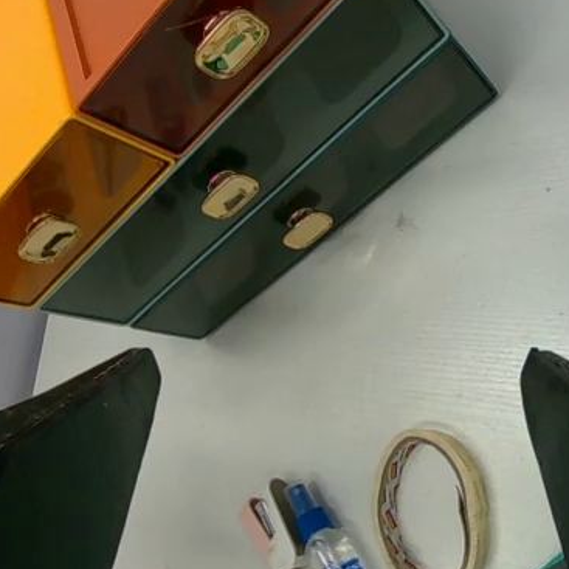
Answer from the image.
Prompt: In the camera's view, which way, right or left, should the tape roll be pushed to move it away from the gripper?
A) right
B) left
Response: A

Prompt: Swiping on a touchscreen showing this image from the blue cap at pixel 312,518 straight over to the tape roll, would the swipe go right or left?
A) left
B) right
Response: B

